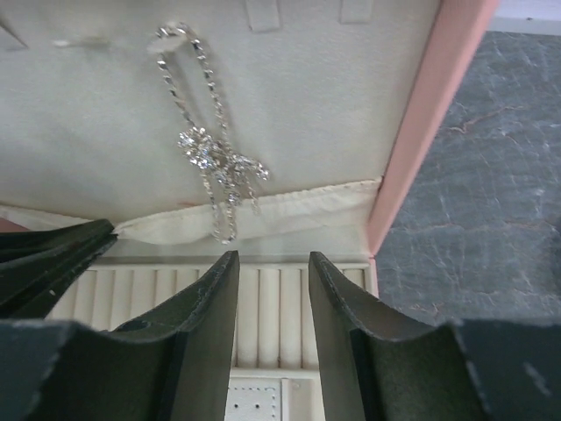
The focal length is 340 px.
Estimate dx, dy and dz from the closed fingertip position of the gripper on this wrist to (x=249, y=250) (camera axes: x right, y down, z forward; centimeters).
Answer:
(-1.6, 0.3, 6.2)

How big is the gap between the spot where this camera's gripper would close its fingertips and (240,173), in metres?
0.040

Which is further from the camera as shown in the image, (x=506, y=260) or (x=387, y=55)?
(x=506, y=260)

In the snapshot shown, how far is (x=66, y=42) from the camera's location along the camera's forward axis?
3.80 inches

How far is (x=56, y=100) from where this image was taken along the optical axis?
0.117 m

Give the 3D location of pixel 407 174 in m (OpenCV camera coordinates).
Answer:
(0.046, -0.013, 0.122)

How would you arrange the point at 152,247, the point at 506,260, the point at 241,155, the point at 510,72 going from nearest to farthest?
1. the point at 241,155
2. the point at 152,247
3. the point at 506,260
4. the point at 510,72

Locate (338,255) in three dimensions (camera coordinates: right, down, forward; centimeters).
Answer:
(3.6, 2.6, 20.4)

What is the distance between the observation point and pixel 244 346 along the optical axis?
0.204 metres

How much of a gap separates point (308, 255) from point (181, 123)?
0.376 feet

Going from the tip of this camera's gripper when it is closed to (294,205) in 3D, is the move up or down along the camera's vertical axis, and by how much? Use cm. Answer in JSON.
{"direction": "up", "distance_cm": 2.4}

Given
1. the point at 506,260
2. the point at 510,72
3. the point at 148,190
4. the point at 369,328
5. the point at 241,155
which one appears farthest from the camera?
the point at 510,72

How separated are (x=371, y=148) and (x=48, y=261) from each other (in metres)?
0.145

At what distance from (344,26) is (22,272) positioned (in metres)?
0.146

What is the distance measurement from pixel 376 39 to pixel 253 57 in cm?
3.5

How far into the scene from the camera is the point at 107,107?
12.0 centimetres

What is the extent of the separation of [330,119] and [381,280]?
0.188 m

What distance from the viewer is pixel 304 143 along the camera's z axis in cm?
13.7

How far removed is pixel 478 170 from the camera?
0.295 m

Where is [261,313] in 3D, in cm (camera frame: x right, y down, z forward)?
(-1.1, 6.2, 20.9)

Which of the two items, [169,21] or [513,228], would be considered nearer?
[169,21]

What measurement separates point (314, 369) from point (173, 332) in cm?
15.0

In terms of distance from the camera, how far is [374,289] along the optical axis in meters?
0.196

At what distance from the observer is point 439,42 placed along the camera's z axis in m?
0.087

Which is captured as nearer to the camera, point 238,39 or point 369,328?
point 369,328

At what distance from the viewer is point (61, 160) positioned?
0.149m

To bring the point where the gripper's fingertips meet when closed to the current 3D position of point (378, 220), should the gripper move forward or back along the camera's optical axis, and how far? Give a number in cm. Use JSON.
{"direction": "forward", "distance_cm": 3.0}
